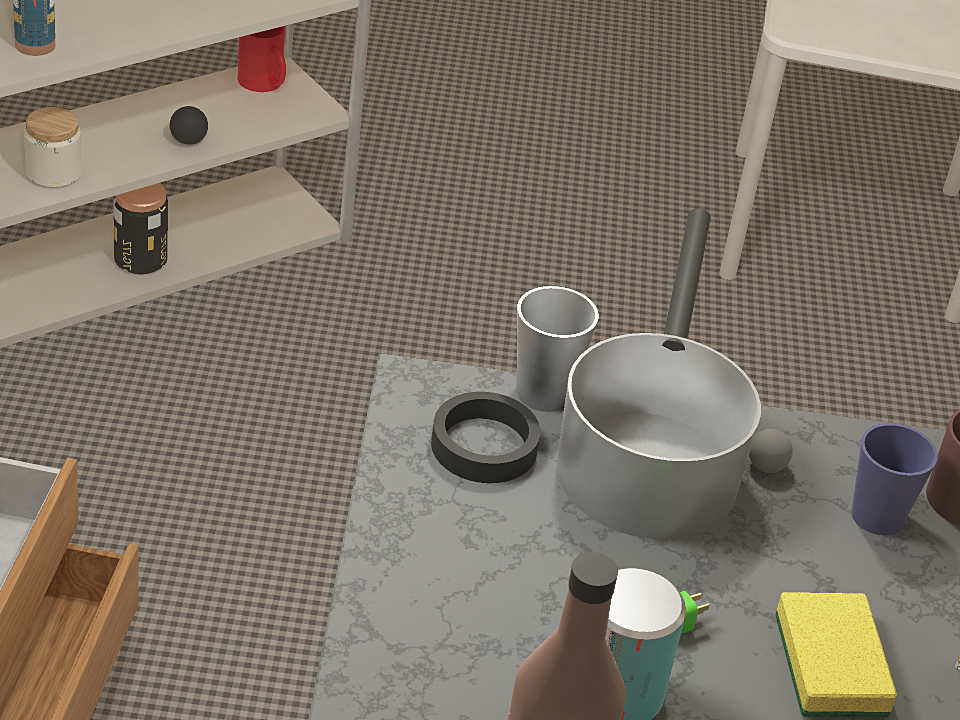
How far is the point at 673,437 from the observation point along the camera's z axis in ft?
6.081

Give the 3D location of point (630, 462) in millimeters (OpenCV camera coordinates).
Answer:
(127, 87, 1702)

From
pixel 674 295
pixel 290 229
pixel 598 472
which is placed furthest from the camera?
pixel 290 229

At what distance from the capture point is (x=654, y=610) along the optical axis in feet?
5.036

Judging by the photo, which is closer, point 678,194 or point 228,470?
point 228,470

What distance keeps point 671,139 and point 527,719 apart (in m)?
2.440

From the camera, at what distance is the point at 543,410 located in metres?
1.867

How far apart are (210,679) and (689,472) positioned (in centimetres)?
107.3

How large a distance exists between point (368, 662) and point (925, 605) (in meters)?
0.486

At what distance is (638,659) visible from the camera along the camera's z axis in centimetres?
153.1

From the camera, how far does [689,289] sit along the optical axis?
1.861 metres

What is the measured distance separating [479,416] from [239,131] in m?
1.396

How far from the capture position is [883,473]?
1.735m

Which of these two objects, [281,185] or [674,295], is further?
[281,185]

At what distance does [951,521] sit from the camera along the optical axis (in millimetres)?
1810

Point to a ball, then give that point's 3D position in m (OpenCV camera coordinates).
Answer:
(771, 451), at (0.262, 0.082, 1.809)

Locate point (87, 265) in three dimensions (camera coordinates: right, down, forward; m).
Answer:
(-0.620, -0.149, 3.188)

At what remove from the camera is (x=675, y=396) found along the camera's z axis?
185.7cm
